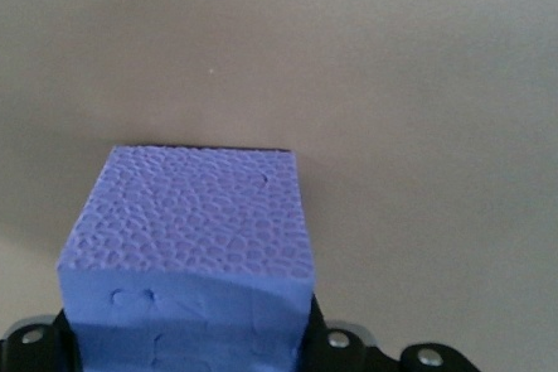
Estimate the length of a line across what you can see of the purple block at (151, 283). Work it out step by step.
Actual span ≈ 5.6 cm
Endpoints: (61, 283), (313, 283)
Apparent span = 313 - 61 = 252 px
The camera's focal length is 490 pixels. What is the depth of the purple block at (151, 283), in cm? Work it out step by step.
Distance from the camera = focal length · actual span / apparent span = 490 · 5.6 / 252 = 10.9 cm
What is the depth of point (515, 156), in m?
0.150
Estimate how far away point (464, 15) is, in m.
0.129
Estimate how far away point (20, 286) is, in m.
0.208
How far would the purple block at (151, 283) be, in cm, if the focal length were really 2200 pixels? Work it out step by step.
Distance from the camera = focal length · actual span / apparent span = 2200 · 5.6 / 252 = 48.9 cm
